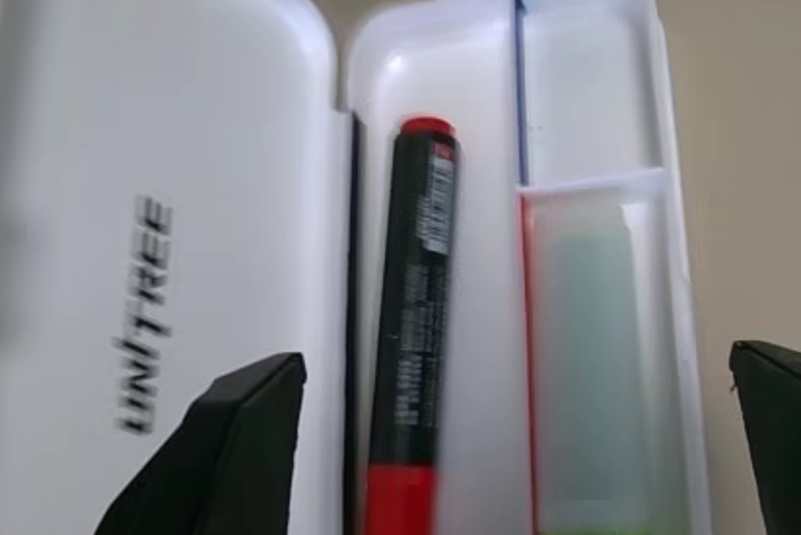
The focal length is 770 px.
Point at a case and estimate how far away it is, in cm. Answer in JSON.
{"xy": [140, 216], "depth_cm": 17.1}
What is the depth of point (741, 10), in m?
0.209
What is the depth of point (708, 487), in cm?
18.0
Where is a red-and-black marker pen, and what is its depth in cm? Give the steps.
Position in the image: (417, 236)
Endpoints: (377, 358), (441, 363)
Apparent size = √((441 − 377)² + (363 − 358)²) = 64 px
Actual size ≈ 1.6 cm
Depth = focal length × actual size / apparent size = 770 × 1.6 / 64 = 19.2 cm
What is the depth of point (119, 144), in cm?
17.0
